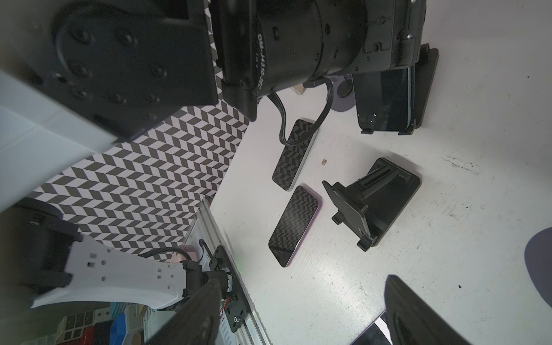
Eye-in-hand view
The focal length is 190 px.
Report the longest visible dimension of the dark phone at pixel x=300, y=211. In mm, please. Format: JSON

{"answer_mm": 141}

Which of these two is further from the camera: the dark phone at pixel x=300, y=211, the black stand at pixel x=386, y=180? Format: JSON

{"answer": "dark phone"}

how far between the black stand at pixel x=386, y=180 and the dark phone at pixel x=300, y=211
In mm, please. Format: JSON

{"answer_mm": 176}

